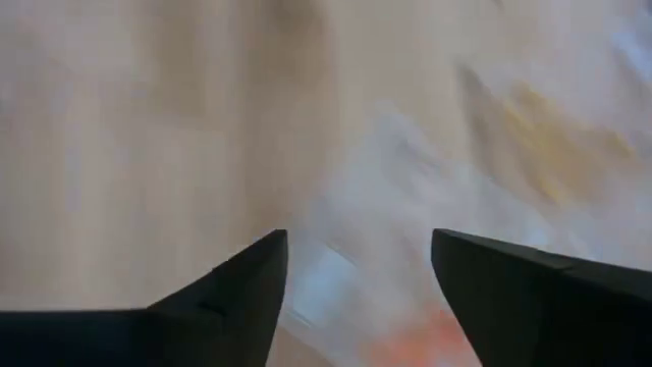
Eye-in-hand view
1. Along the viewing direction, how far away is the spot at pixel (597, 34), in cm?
About 25.7 cm.
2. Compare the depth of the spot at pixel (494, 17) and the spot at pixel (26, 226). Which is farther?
The spot at pixel (494, 17).
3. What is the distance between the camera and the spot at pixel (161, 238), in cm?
About 21.9 cm.
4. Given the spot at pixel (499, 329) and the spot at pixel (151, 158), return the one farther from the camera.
The spot at pixel (151, 158).
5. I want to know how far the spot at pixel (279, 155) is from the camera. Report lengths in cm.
About 23.1 cm.
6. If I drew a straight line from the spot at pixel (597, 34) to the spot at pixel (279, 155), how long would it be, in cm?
About 26.6 cm.
